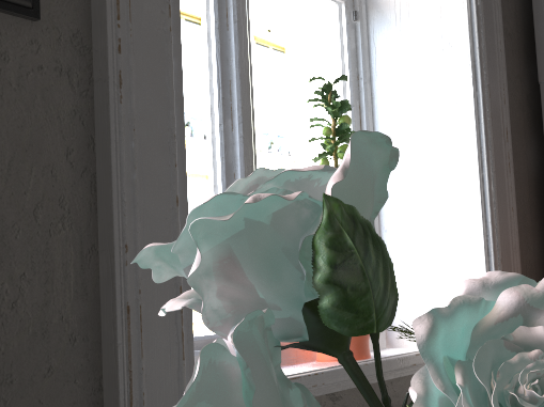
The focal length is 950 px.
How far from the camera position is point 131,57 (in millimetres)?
1660

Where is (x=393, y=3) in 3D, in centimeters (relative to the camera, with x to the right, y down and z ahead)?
(40, -66, 309)

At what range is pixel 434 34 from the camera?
299 centimetres

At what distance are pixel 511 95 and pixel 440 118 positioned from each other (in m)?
0.36

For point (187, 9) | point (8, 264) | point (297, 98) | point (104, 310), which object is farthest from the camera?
point (297, 98)

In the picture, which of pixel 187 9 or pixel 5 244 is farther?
pixel 187 9

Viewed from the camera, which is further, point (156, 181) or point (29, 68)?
point (156, 181)

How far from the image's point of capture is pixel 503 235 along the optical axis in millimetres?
2915

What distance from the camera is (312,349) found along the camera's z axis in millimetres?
342

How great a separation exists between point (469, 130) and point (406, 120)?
23 cm

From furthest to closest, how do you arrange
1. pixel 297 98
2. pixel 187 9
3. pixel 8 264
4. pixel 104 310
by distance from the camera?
1. pixel 297 98
2. pixel 187 9
3. pixel 104 310
4. pixel 8 264

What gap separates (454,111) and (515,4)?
0.62 m

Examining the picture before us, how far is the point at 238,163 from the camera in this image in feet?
8.31

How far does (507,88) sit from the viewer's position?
9.99ft

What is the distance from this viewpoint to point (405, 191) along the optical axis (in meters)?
3.02

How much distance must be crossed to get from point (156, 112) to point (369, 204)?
1.38 metres

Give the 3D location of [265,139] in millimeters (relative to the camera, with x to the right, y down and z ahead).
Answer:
(-51, -585, 8738)

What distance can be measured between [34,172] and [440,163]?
1.69 meters

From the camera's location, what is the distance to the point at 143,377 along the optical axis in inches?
63.3

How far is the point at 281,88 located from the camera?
9028 mm

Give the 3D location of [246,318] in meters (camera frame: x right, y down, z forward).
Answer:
(-0.01, 0.04, 0.32)

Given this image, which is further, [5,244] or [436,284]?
[436,284]

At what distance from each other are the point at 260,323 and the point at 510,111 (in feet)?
9.68
